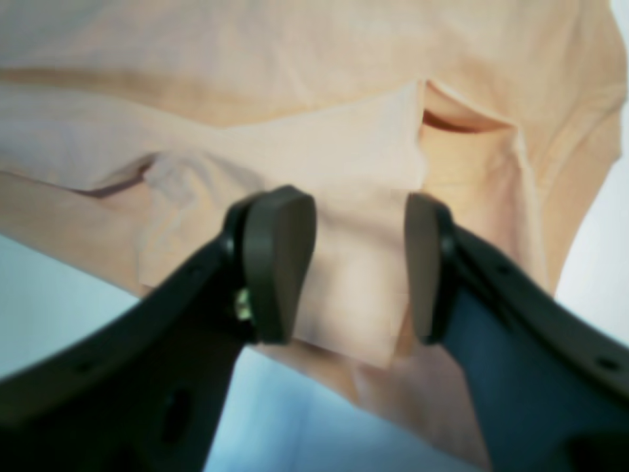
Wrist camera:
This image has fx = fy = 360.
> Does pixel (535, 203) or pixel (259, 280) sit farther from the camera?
pixel (535, 203)
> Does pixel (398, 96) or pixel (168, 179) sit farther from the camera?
pixel (168, 179)
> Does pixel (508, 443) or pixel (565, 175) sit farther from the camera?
pixel (565, 175)
